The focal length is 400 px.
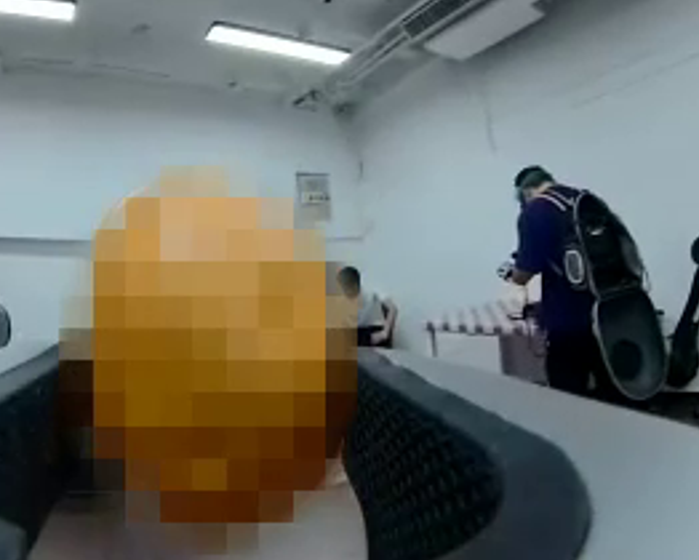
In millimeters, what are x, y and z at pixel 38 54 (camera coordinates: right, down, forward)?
(-3035, -2138, 2788)

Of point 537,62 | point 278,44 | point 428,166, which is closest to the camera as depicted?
point 278,44

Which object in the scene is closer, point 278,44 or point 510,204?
point 278,44

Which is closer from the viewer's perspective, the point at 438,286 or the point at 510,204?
the point at 510,204

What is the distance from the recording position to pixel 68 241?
11.004 feet

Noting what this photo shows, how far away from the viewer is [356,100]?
5164mm

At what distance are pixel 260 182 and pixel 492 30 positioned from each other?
290.5cm

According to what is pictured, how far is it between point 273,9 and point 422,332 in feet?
12.579

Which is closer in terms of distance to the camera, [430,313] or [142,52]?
[142,52]

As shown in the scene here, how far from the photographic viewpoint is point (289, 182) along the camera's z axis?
474.2 cm

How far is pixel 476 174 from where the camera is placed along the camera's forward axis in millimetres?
4149

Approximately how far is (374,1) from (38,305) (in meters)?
4.517

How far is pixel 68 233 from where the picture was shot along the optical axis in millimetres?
3327

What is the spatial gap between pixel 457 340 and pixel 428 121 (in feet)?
7.714

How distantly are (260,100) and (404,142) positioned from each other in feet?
5.999

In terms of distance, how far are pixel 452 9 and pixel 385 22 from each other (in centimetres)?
119.0

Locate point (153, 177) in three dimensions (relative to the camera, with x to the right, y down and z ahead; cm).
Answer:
(-202.0, -101.3, 381.1)

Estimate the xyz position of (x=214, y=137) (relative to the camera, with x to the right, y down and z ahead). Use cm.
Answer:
(-147.7, -158.2, 421.3)

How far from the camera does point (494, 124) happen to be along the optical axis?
388.7 centimetres

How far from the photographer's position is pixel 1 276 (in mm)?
2985

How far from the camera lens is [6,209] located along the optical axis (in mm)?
2928

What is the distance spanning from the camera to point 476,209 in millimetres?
4236

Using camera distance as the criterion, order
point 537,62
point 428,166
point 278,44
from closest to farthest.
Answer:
point 278,44 → point 537,62 → point 428,166
